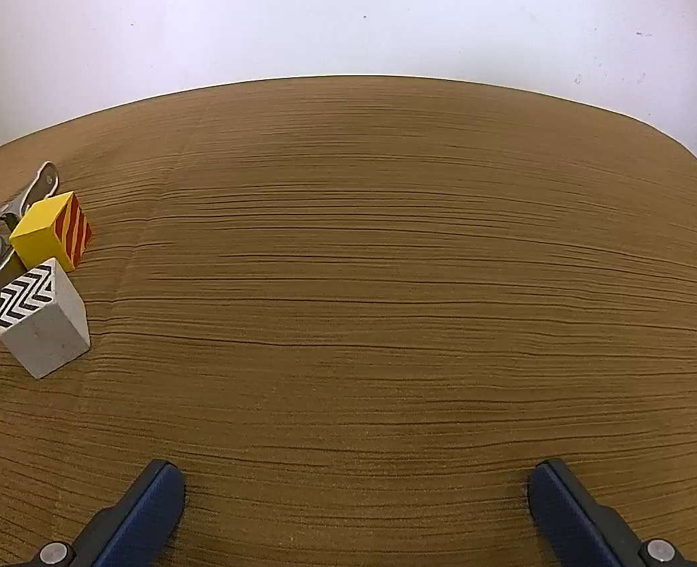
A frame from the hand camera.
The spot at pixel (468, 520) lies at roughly 9.7 cm from the camera.
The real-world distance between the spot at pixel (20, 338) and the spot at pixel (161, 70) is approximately 34.6 cm.
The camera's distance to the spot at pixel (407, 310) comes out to 14.7 cm.
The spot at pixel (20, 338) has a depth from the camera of 11.5 cm.
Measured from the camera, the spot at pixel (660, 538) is 8.4 cm away.
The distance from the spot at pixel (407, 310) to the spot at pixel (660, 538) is 12.1 cm.
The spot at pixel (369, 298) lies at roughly 15.1 cm from the camera.
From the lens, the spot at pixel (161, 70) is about 35.4 cm away.
